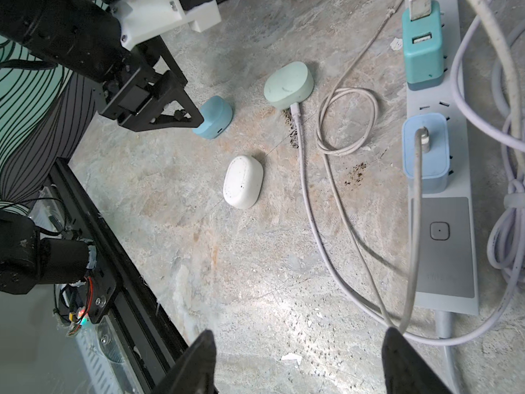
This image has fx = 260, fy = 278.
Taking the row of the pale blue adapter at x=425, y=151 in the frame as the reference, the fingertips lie below it.
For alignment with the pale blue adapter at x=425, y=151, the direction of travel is right.
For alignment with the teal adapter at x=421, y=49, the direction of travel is right.
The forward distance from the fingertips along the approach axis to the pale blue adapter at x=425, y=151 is 0.100 m.
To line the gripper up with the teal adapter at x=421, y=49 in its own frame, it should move 0.089 m right and 0.089 m up.
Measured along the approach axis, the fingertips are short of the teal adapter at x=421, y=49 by 0.148 m.
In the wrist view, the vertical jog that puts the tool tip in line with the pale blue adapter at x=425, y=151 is 0.034 m up.
